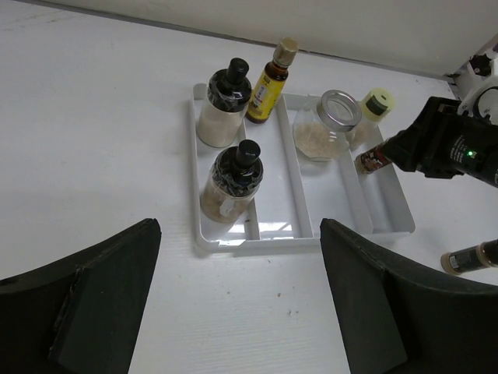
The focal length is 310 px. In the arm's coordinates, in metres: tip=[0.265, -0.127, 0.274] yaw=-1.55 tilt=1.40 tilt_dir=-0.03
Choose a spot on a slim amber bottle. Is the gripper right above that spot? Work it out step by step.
Slim amber bottle: pixel (267, 91)
Where the gripper would land: (183, 304)
Offset right in the image ≈ 0.087 m
Offset up in the image ≈ 0.299 m
Image right, in the arm's axes = (cos(yaw), sin(yaw)) = (cos(-1.55), sin(-1.55)) = (0.021, -1.000)
Image up, in the arm's axes = (-sin(yaw), cos(yaw)) = (1.000, 0.021)
Move = offset right * image right + offset up * image up = 0.087 * (0.021, -1.000) + 0.299 * (1.000, 0.021) = (0.301, -0.081) m
Goal = tip + move = (0.265, -0.127) + (0.301, -0.081) = (0.566, -0.208) m
Length of the move = sqrt(0.301^2 + (-0.081)^2) = 0.312 m
Lined up (within 0.02 m)? 0.312 >= 0.02, so no
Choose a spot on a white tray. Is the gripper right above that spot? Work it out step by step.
White tray: pixel (301, 191)
Where the gripper would land: (183, 304)
Offset right in the image ≈ 0.159 m
Offset up in the image ≈ 0.167 m
Image right, in the arm's axes = (cos(yaw), sin(yaw)) = (cos(-1.55), sin(-1.55)) = (0.021, -1.000)
Image up, in the arm's axes = (-sin(yaw), cos(yaw)) = (1.000, 0.021)
Move = offset right * image right + offset up * image up = 0.159 * (0.021, -1.000) + 0.167 * (1.000, 0.021) = (0.170, -0.155) m
Goal = tip + move = (0.265, -0.127) + (0.170, -0.155) = (0.435, -0.282) m
Length of the move = sqrt(0.170^2 + (-0.155)^2) = 0.230 m
Lined up (within 0.02 m)? 0.230 >= 0.02, so no
